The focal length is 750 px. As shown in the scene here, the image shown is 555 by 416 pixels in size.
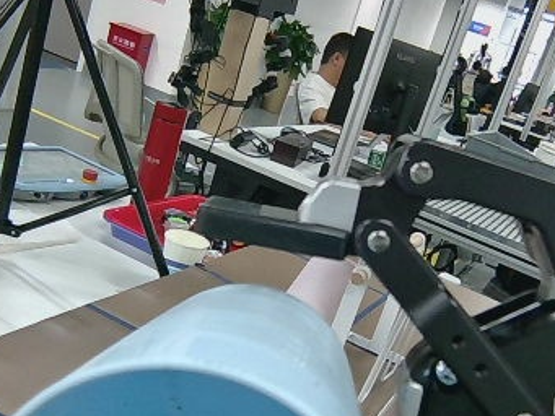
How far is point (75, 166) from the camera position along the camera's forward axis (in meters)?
1.573

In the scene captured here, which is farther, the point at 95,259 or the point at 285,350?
the point at 95,259

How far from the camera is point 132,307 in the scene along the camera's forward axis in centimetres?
93.3

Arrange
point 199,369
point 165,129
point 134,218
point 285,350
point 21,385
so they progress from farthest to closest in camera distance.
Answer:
point 165,129 > point 134,218 > point 21,385 > point 285,350 > point 199,369

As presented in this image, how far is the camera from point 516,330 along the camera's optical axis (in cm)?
18.8

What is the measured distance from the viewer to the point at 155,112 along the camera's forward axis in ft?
4.840

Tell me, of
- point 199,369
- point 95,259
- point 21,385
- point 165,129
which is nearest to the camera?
point 199,369

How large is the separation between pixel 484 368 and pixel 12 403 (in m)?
0.595

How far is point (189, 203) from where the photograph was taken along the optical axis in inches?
62.40

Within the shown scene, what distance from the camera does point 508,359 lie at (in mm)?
186

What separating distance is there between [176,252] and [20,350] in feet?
1.418

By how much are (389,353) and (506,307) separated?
79.7 cm

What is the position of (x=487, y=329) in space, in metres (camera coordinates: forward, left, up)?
(0.192, -0.054, -0.031)

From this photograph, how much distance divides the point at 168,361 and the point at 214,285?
3.100ft

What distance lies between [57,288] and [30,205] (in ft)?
1.040

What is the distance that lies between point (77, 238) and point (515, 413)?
119.4 cm

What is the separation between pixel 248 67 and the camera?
93.19 inches

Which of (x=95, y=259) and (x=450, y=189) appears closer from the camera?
(x=450, y=189)

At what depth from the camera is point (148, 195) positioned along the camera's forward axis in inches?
59.45

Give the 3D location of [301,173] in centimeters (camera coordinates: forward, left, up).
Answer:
(228.3, -7.4, 10.5)

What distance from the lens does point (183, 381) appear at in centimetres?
20.0

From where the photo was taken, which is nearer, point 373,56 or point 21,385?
point 21,385

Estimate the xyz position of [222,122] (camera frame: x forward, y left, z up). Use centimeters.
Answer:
(239.8, 17.3, 26.8)
